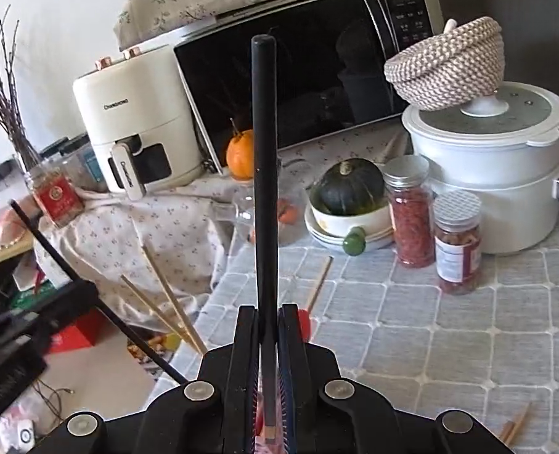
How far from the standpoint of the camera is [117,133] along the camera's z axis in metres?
0.680

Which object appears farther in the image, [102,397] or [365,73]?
[102,397]

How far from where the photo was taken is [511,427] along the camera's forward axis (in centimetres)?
27.1

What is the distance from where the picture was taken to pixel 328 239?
1.802 feet

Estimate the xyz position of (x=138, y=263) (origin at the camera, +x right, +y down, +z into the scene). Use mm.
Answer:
(-296, 79, 757)

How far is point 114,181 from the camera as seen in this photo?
0.746 m

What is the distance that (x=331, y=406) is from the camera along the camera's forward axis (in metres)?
0.075

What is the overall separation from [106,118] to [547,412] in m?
0.815

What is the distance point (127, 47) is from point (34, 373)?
51.7 cm

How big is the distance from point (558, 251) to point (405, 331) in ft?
0.803

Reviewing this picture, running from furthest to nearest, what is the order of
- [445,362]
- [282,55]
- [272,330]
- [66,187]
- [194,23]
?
[66,187] → [282,55] → [194,23] → [445,362] → [272,330]

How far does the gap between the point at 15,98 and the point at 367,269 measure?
38.52 inches

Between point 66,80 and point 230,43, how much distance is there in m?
0.578

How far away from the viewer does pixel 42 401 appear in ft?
2.748

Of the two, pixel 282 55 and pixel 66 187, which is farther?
pixel 66 187

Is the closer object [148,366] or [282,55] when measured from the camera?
[282,55]

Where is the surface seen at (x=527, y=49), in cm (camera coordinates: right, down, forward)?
(45.9, -32.3, 53.4)

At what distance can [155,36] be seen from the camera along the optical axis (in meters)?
0.505

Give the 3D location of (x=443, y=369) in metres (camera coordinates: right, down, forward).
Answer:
(0.174, 0.151, 0.357)

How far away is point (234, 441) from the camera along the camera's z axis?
2.70 inches

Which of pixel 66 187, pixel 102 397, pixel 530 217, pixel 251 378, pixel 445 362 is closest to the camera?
pixel 251 378

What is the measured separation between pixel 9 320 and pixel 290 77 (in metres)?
0.554

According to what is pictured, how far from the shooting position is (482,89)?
0.388 metres
